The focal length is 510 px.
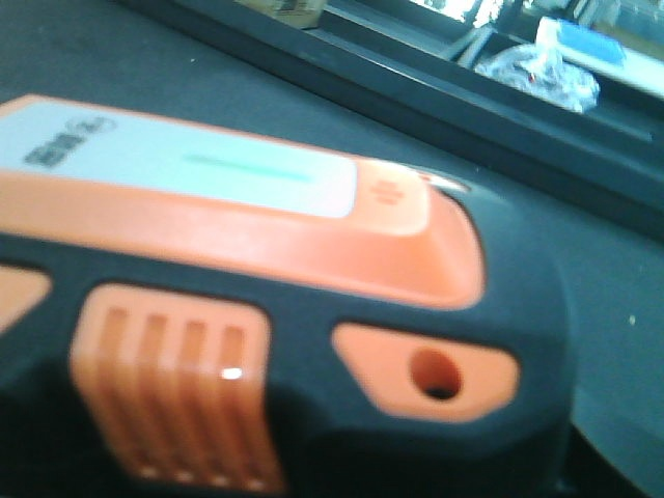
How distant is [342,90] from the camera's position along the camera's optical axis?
2.407 feet

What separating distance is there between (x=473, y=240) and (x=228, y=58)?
30.30 inches

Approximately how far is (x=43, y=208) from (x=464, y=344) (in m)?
0.05

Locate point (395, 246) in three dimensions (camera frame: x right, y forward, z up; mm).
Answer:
(8, 67, -2)

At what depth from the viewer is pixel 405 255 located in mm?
66

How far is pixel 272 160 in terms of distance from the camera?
3.20 inches

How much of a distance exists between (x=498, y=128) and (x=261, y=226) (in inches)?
26.57

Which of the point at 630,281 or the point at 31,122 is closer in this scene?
the point at 31,122

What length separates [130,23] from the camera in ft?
2.54

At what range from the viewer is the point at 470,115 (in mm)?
692

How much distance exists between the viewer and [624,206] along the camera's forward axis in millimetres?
687

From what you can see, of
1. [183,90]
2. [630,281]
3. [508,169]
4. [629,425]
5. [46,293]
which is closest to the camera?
[46,293]

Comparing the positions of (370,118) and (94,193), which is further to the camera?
(370,118)

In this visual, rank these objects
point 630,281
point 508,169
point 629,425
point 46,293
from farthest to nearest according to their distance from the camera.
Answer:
point 508,169
point 630,281
point 629,425
point 46,293

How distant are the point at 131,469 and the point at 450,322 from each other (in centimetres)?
4.2

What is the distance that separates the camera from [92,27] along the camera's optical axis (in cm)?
72.6

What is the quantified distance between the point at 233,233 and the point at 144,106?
596 mm

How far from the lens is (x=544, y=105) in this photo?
0.89m

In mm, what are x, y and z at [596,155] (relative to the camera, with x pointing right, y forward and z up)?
(335, 664, 100)

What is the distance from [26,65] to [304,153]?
64.8 cm

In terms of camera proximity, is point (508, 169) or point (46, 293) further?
point (508, 169)

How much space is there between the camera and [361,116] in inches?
29.45

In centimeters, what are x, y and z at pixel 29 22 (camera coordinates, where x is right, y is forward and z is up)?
(-40.3, 68.5, 28.0)
